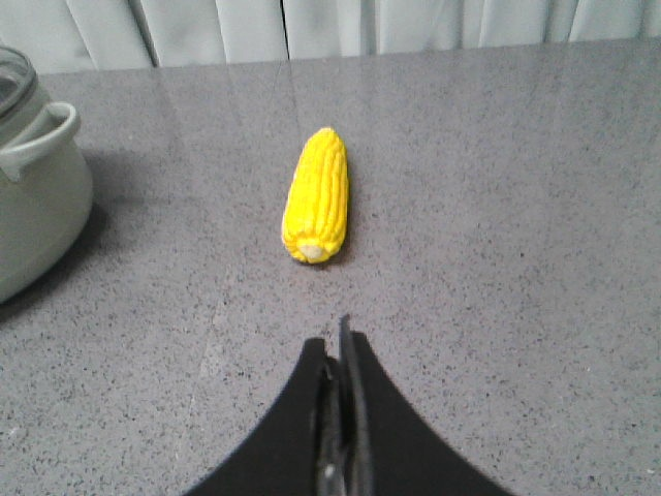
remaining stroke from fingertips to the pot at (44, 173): 27.5 centimeters
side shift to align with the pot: left 21.6 centimeters
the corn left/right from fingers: left 1.4 centimeters
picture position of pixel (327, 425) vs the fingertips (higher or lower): lower
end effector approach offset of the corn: 28.2 centimeters
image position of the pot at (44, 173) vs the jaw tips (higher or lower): higher
